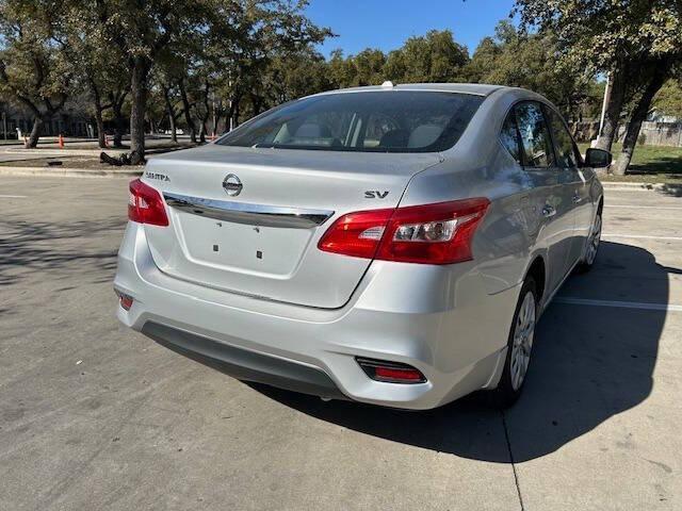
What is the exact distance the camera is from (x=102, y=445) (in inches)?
111

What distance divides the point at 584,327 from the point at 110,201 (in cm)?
938

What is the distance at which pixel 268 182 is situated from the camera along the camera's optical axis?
8.19ft

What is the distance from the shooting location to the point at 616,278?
6.01m

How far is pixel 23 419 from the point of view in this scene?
120 inches

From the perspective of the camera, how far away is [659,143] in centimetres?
5491

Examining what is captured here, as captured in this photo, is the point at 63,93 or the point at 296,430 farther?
the point at 63,93

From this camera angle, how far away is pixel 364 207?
2.32 m

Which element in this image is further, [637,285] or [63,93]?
[63,93]

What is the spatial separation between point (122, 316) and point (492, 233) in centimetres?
197

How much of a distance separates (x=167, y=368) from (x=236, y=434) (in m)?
0.94

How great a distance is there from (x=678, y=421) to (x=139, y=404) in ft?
9.58

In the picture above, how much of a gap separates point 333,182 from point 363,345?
0.67 metres

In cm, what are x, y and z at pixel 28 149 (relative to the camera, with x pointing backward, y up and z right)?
(-3228, 587, -1731)

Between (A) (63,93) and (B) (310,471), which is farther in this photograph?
(A) (63,93)

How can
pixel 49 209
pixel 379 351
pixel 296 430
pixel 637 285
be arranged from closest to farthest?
pixel 379 351
pixel 296 430
pixel 637 285
pixel 49 209

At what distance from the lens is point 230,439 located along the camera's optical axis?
9.55 feet

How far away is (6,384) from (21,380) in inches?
3.2

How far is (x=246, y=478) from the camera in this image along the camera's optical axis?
8.51 feet

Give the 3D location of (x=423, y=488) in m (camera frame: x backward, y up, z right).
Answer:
(-2.54, -1.01, 0.36)

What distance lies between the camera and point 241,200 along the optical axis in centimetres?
256

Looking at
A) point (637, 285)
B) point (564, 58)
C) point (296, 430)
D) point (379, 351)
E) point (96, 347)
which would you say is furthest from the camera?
point (564, 58)

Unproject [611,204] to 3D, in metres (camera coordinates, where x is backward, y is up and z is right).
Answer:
(-12.04, 1.04, 5.58)
